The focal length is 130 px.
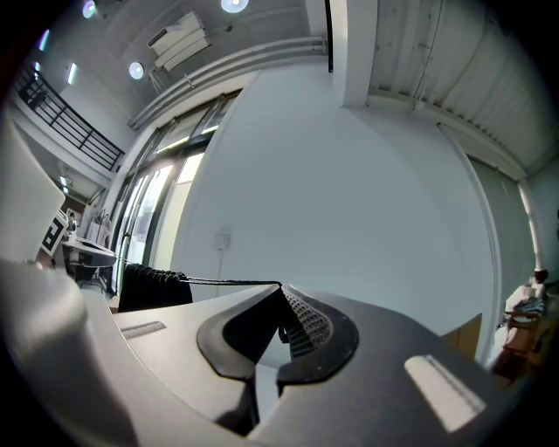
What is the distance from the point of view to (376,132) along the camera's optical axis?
0.711 meters

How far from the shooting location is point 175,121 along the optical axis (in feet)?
9.523

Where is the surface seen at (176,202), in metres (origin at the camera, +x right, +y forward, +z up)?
(-1.295, 1.404, 0.221)

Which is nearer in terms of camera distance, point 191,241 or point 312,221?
point 312,221

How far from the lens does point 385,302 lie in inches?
16.52

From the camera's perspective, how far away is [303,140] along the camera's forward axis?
0.793 metres

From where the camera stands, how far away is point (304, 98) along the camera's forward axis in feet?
3.307

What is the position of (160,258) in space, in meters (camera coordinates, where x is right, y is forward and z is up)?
(-1.394, 1.189, -0.460)

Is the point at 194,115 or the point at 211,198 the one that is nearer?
the point at 211,198

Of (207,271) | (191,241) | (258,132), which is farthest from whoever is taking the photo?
(258,132)

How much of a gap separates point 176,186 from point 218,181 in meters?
1.246

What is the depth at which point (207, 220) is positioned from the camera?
74.4cm

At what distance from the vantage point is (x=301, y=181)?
27.29 inches

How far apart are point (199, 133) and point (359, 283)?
115.26 inches

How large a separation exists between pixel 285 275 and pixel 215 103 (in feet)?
12.386

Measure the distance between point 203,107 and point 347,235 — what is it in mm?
4521

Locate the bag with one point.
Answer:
(156, 287)

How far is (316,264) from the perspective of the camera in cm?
54.3
